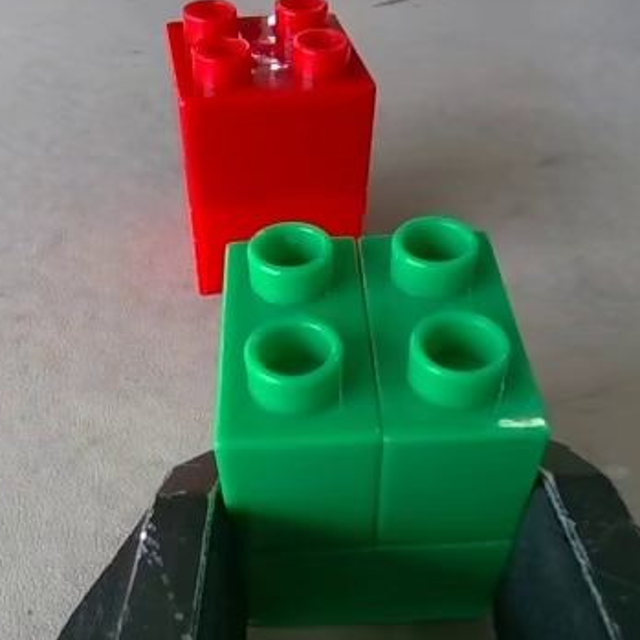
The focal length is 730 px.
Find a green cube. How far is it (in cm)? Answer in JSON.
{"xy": [297, 420], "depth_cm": 7.3}
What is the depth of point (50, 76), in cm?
19.4
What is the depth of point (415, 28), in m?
0.218
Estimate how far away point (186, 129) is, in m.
0.117
